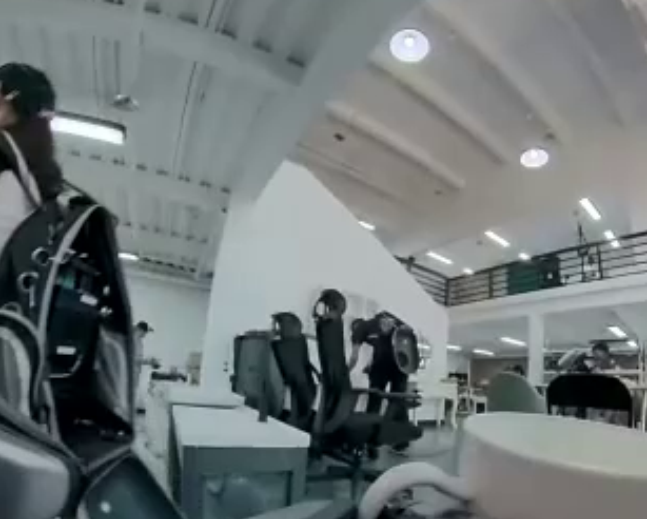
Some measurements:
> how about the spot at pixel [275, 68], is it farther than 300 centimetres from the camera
no
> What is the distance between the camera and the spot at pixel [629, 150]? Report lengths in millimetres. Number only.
4369
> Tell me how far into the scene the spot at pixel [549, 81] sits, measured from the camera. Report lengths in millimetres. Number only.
4444
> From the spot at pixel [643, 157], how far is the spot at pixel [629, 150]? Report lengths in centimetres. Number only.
30.3
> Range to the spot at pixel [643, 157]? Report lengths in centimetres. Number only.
413.5
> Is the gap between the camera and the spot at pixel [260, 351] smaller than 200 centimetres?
no
